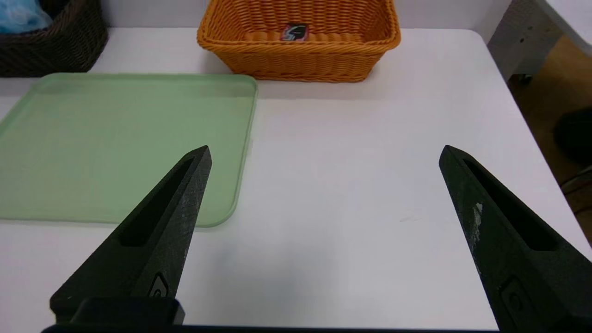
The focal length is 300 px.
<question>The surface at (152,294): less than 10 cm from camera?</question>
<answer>yes</answer>
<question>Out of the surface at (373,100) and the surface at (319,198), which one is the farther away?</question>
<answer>The surface at (373,100) lies farther out.</answer>
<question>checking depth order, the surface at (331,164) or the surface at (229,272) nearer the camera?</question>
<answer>That would be the surface at (229,272).</answer>
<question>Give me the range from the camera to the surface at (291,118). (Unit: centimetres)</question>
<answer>Around 44.7 cm.</answer>
